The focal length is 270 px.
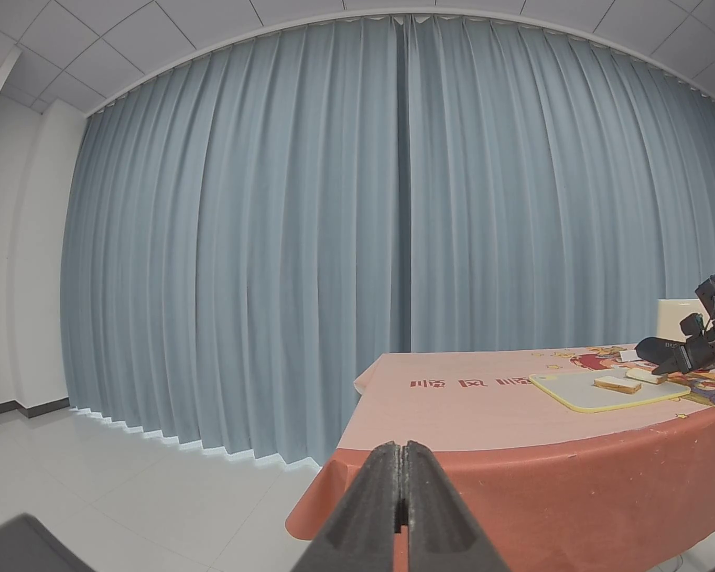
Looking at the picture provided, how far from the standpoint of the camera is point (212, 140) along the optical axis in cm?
157.6

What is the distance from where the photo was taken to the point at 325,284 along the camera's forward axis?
1387 mm

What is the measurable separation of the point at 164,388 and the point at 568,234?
2.551 meters

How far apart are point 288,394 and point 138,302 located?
1222mm

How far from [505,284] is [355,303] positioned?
2.436 feet

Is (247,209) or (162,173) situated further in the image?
(162,173)

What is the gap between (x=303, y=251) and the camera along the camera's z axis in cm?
143.0

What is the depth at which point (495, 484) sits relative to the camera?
0.198m

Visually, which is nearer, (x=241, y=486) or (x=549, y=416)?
(x=549, y=416)

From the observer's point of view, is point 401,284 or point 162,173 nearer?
point 401,284

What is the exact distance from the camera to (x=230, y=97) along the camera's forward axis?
1.586m

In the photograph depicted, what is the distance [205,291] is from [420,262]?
47.43 inches

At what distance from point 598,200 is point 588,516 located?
1.635 meters

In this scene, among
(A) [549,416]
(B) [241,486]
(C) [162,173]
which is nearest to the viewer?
(A) [549,416]

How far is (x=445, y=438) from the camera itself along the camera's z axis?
26.6 centimetres

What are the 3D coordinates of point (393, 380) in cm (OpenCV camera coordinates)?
(6.9, 18.7, 51.8)

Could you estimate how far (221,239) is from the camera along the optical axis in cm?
149.6

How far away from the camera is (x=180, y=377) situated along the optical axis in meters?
1.503

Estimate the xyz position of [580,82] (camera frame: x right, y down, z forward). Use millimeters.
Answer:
(1378, -1370, 1187)

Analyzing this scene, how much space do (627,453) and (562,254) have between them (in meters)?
1.306

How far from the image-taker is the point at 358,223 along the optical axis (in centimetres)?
135.4

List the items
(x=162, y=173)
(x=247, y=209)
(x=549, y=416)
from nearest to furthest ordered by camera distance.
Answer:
(x=549, y=416) → (x=247, y=209) → (x=162, y=173)

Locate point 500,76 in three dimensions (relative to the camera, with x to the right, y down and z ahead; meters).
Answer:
(0.832, -1.315, 1.309)
